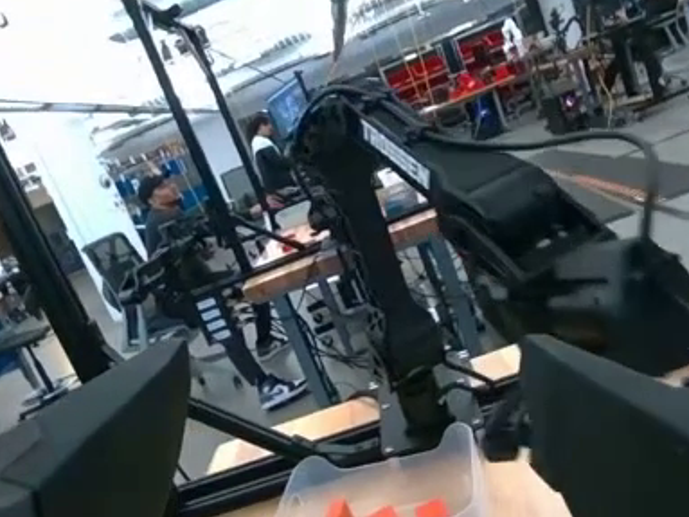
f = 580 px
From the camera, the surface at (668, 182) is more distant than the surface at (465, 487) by 3.4 meters.
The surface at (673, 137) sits 5.0 meters from the camera.
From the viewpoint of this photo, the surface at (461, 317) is 2.3 meters away.
